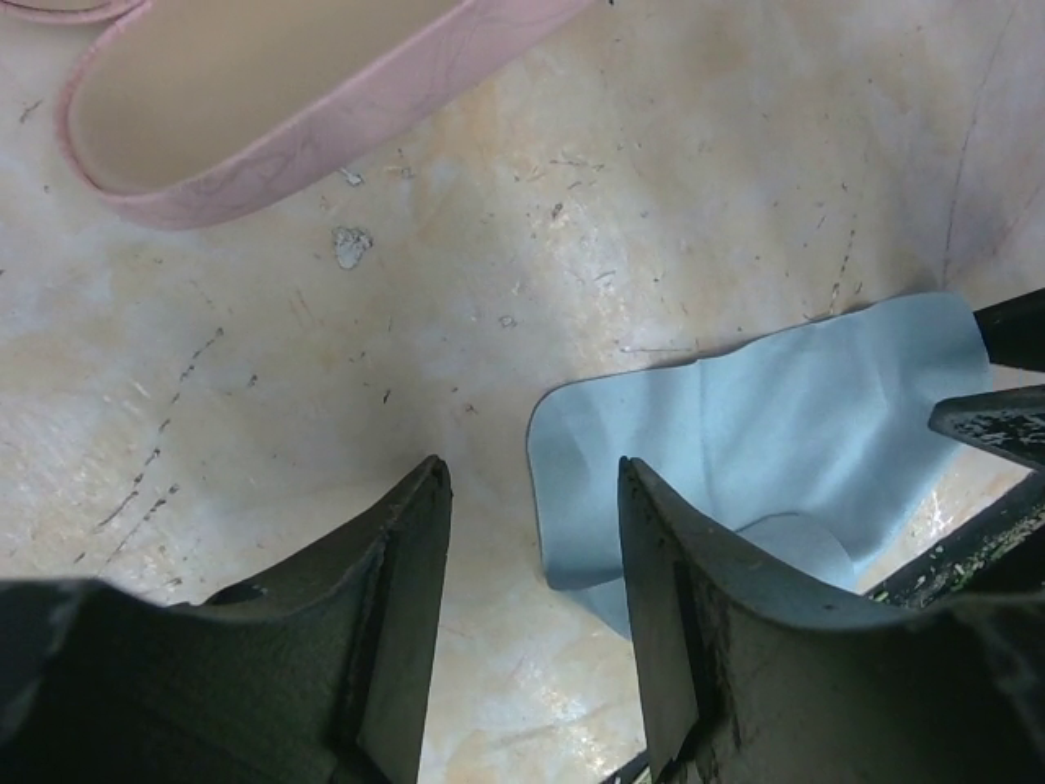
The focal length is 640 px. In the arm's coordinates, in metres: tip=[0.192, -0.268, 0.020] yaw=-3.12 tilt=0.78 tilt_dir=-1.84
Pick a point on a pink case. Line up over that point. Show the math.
Pink case: pixel (484, 33)
Spot straight below the gripper: (523, 464)
Offset right in the image: about -0.019 m
Offset up in the image: about 0.078 m
Image right, in the arm's axes = (cos(yaw), sin(yaw)) = (cos(-3.12), sin(-3.12)) = (-1.000, -0.022)
Image up, in the arm's axes = (-sin(yaw), cos(yaw)) = (0.022, -1.000)
Move = offset right * image right + offset up * image up = -0.019 * (-1.000, -0.022) + 0.078 * (0.022, -1.000) = (0.021, -0.078) m
Target = tip + move = (0.192, -0.268) + (0.021, -0.078) = (0.213, -0.346) m
Distance to move = sqrt(0.021^2 + (-0.078)^2) = 0.081 m
Lined up before the move (within 0.02 m)? 0.081 >= 0.02, so no
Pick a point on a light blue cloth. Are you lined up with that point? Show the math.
Light blue cloth: pixel (795, 440)
Spot straight below the gripper: (523, 464)
Offset right in the image: about 0.080 m
Offset up in the image: about 0.001 m
Image right, in the arm's axes = (cos(yaw), sin(yaw)) = (cos(-3.12), sin(-3.12)) = (-1.000, -0.022)
Image up, in the arm's axes = (-sin(yaw), cos(yaw)) = (0.022, -1.000)
Move = offset right * image right + offset up * image up = 0.080 * (-1.000, -0.022) + 0.001 * (0.022, -1.000) = (-0.080, -0.003) m
Target = tip + move = (0.192, -0.268) + (-0.080, -0.003) = (0.112, -0.271) m
Distance to move = sqrt((-0.080)^2 + (-0.003)^2) = 0.080 m
Lined up (within 0.02 m)? 0.080 >= 0.02, so no
